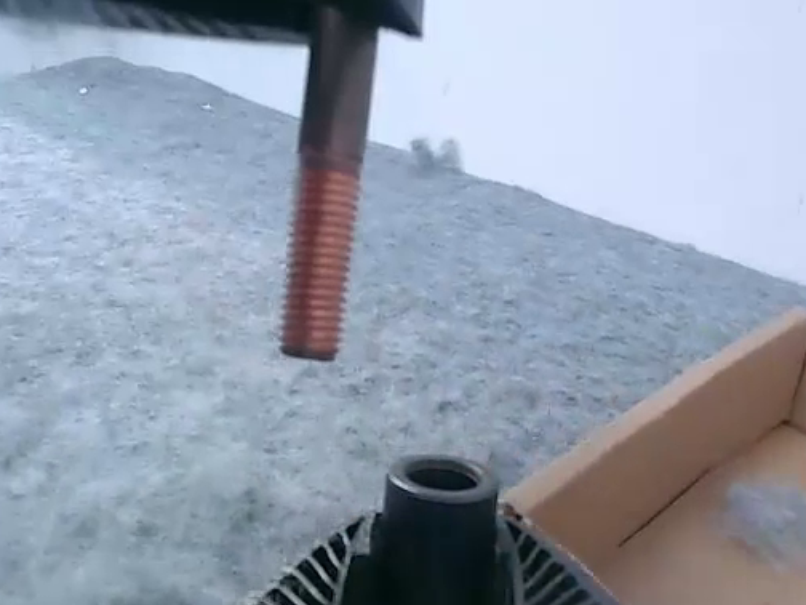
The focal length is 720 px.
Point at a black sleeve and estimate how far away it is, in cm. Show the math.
Position in the image: (434, 565)
Opposite edges: (372, 572), (496, 575)
Size in the image = sqrt((496 - 372)^2 + (575 - 572)^2) = 124 px
True size ≈ 2.0 cm
Distance from the camera = focal length * true size / size in the image = 720 * 2.0 / 124 = 11.6 cm
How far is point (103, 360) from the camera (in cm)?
23.0
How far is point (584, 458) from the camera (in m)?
0.148
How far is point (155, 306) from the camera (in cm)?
26.4
